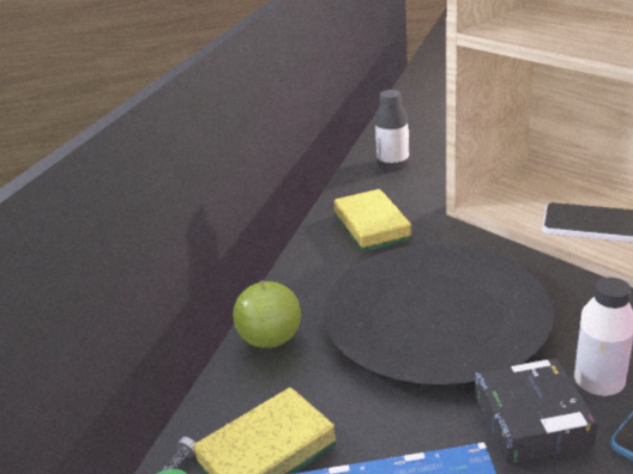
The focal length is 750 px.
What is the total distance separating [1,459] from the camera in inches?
29.38

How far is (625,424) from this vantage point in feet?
2.104

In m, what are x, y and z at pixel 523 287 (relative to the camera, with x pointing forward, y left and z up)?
(0.816, -0.230, -0.057)

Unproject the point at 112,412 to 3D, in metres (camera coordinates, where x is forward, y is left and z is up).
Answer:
(0.919, 0.245, -0.212)

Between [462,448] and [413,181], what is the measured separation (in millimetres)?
543

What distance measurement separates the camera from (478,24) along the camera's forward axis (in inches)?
34.50

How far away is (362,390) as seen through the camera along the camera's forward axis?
722 millimetres

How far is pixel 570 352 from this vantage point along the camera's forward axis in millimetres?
739

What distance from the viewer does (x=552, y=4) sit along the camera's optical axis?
92.8 cm

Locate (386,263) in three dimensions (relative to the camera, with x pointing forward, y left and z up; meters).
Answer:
(0.880, -0.084, -0.032)

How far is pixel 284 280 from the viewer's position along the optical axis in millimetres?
894

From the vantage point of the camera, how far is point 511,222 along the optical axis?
93.5cm

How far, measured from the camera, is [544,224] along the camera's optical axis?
0.908 meters
